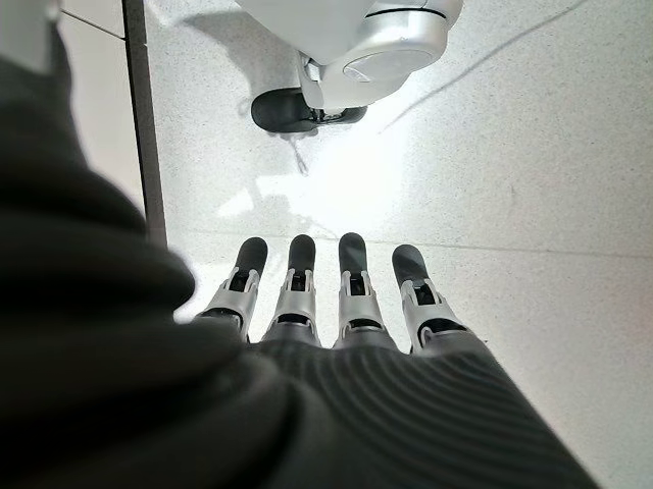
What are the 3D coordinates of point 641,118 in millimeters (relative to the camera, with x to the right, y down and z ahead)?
(511, -194, 430)

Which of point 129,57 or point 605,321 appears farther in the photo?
point 605,321

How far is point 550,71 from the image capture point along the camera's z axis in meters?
0.43

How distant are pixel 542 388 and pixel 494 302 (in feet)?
0.70

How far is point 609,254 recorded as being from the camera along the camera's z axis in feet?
1.61

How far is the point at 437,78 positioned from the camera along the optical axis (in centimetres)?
45.7

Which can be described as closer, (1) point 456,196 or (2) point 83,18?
(2) point 83,18

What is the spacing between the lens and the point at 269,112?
0.47m

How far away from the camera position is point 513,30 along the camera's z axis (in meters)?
0.42

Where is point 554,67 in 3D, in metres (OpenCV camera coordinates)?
(0.372, -0.263, 0.431)

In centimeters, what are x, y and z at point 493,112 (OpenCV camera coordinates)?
(29.7, -20.8, 46.0)

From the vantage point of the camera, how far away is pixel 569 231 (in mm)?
493

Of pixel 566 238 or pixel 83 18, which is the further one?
pixel 566 238

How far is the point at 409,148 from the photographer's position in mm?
492

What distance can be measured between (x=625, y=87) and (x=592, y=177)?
13.4cm

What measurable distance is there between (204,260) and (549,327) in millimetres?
645

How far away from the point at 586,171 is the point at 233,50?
0.58 metres

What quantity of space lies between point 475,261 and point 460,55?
0.33 m

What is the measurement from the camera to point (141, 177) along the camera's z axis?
1.441 feet

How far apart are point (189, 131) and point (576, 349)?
793 millimetres

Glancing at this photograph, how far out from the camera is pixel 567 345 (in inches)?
21.55
